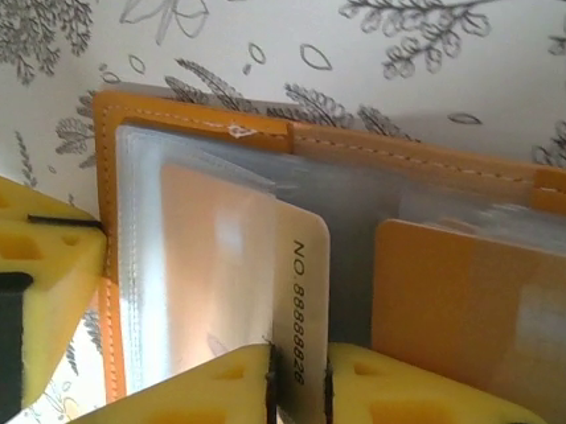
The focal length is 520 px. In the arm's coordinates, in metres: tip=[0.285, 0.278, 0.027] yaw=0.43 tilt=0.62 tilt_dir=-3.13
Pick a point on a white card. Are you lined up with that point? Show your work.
White card: pixel (241, 250)
Where the gripper would land if lowered straight down: (298, 367)
Error right in the picture ≈ -0.014 m
Error up in the picture ≈ 0.020 m
Picture right, in the arm's axes = (cos(yaw), sin(yaw)) = (cos(0.43), sin(0.43)) = (0.909, 0.417)
Picture up, in the arm's axes = (-sin(yaw), cos(yaw)) = (-0.417, 0.909)
Move = error right · picture right + error up · picture up = -0.014 · (0.909, 0.417) + 0.020 · (-0.417, 0.909) = (-0.021, 0.012) m
New position = tip + move = (0.285, 0.278) + (-0.021, 0.012) = (0.264, 0.290) m
Length of the move = √((-0.021)² + 0.012²) = 0.024 m
Lined up (within 0.02 m)? 0.024 ≥ 0.02, so no
